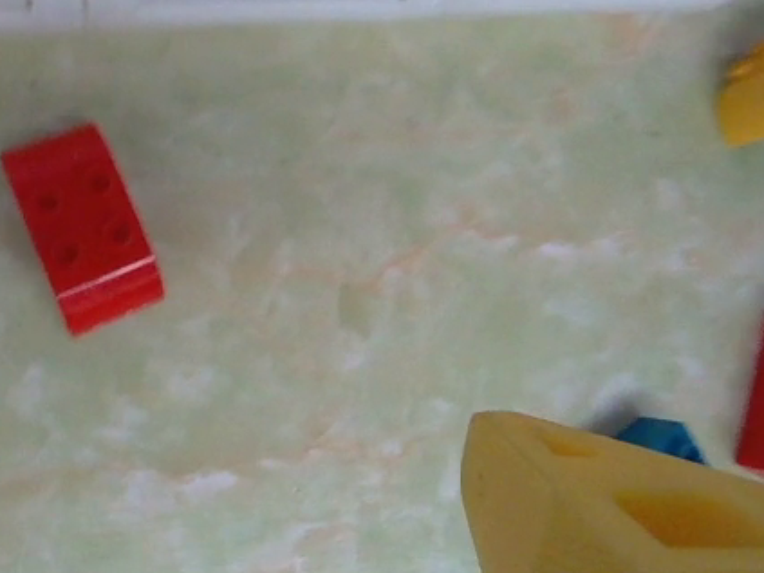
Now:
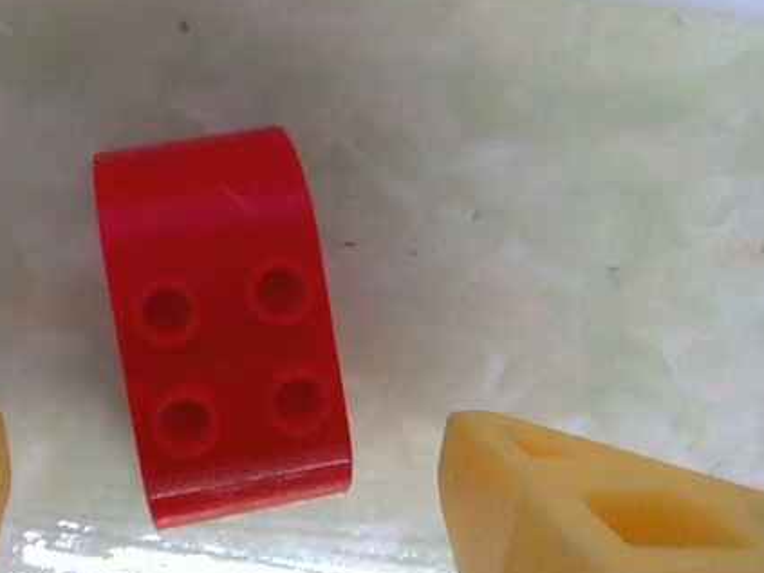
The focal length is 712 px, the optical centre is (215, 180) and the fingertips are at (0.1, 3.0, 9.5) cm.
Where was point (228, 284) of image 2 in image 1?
[74, 186]
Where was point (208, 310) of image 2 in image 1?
[67, 199]
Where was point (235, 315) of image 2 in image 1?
[81, 199]
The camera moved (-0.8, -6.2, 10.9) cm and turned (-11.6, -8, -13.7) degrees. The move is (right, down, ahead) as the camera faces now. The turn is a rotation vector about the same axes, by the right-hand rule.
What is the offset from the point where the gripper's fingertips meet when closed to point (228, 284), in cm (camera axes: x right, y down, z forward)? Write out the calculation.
Same point in image 1: (74, 186)
Lens distortion: small
Without the rotation = (74, 186) rotated by (11.6, 8, 13.7) degrees = (192, 20)
Disparity in y = 20 - 284 = -264 px
Pixels from centre = 20 - 180 = -160 px
Depth = (focal length * move down - pixels from centre * move ahead) / disparity = (712 * (-6.2) - (-160) * 10.9) / (-264) = (-4414.4 - (-1744)) / (-264) = -2670.4 / (-264) = 10.1 cm
Right of the camera = (x - centre x) * depth / focal length = (228 - 215) * 10.1 / 712 = 0.2 cm
Down from the camera = (y - centre y) * depth / focal length = (284 - 180) * 10.1 / 712 = 1.5 cm
Offset = (right, down, depth) - fingertips = (0.2, 1.5, 10.1) - (0.1, 3.0, 9.5) = (0.1, -1.5, 0.6) cm
Would the fingertips close on that exact spot? maybe
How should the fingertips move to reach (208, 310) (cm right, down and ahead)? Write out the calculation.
Same point in image 1: (67, 199)
Lens distortion: small
Without the rotation = (67, 199) rotated by (11.6, 8, 13.7) degrees = (183, 32)
Disparity in y = 32 - 310 = -278 px
Pixels from centre = 32 - 180 = -148 px
Depth = (focal length * move down - pixels from centre * move ahead) / disparity = (712 * (-6.2) - (-148) * 10.9) / (-278) = (-4414.4 - (-1613.2)) / (-278) = -2801.2 / (-278) = 10.1 cm
Right of the camera = (x - centre x) * depth / focal length = (208 - 215) * 10.1 / 712 = -0.1 cm
Down from the camera = (y - centre y) * depth / focal length = (310 - 180) * 10.1 / 712 = 1.8 cm
Offset = (right, down, depth) - fingertips = (-0.1, 1.8, 10.1) - (0.1, 3.0, 9.5) = (-0.2, -1.2, 0.6) cm
Would the fingertips close on that exact spot? maybe
